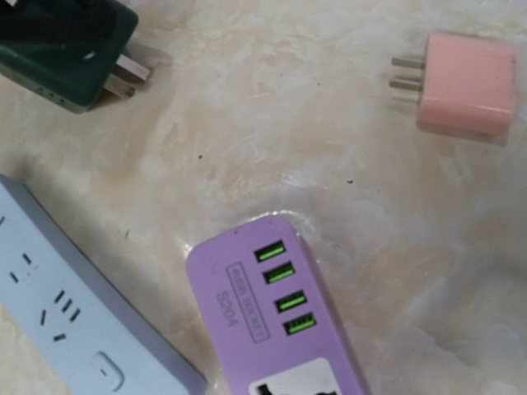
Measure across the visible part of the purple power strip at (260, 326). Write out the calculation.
Actual span: about 4.8 cm
Edge pixels: (215, 346), (324, 300)
Apparent span = sqrt((324 - 215)^2 + (346 - 300)^2) = 118 px
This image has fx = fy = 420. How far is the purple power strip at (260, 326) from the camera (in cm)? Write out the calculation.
Distance = focal length * actual span / apparent span = 420 * 4.8 / 118 = 17.1 cm
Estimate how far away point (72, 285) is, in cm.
18.5
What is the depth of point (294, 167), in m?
0.206
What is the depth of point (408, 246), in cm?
18.7
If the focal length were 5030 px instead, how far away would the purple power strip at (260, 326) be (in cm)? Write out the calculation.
Distance = focal length * actual span / apparent span = 5030 * 4.8 / 118 = 204.6 cm
